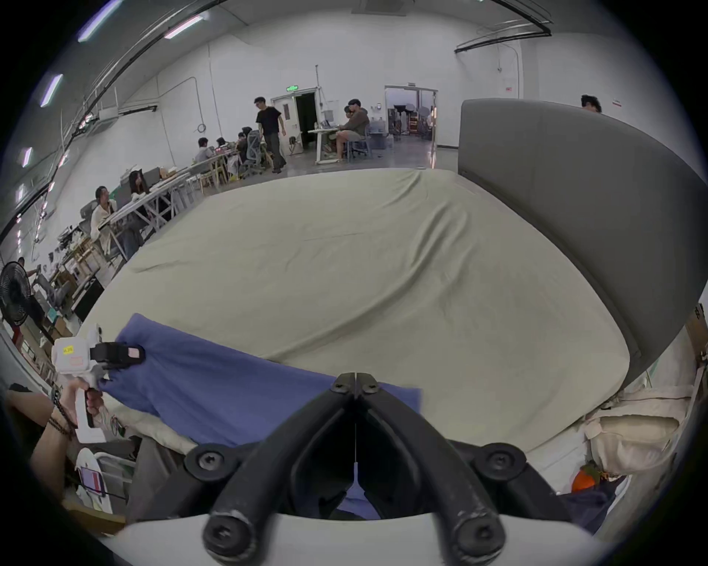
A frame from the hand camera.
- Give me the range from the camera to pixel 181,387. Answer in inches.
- 8.4in
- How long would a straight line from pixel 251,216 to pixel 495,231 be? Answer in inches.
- 36.6in
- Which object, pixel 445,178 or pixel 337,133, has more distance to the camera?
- Pixel 337,133
